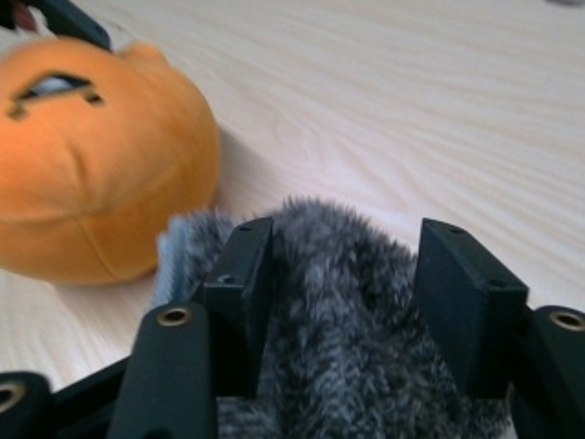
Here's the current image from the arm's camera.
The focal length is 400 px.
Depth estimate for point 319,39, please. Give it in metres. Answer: 0.343 metres
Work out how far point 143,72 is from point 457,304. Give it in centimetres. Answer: 16.7 centimetres
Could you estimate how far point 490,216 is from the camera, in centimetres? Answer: 19.1 centimetres
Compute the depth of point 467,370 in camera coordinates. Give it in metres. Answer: 0.073 metres
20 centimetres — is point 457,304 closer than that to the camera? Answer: yes
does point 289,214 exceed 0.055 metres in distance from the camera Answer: yes
